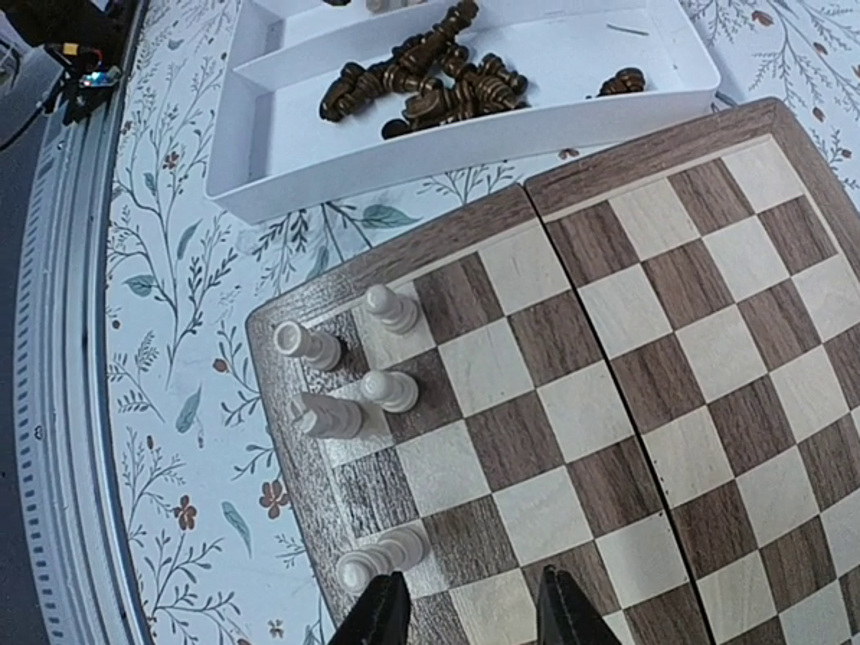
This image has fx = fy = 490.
the white two-compartment tray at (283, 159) alignment move from the tool axis:
11cm to the left; 7cm up
fingertip approach offset of the board at (660, 349):
10cm
the board at (660, 349) L-R distance from jaws:
7cm to the right
the white two-compartment tray approach depth from the gripper tips:
22cm
